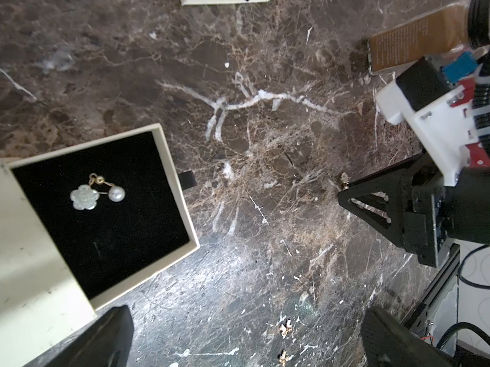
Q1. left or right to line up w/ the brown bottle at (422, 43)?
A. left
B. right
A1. B. right

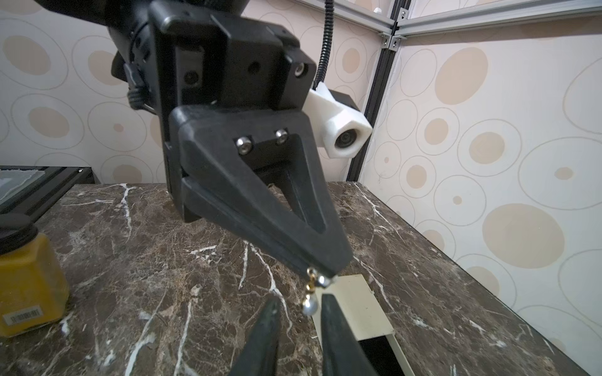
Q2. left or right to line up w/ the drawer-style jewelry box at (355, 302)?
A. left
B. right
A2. B. right

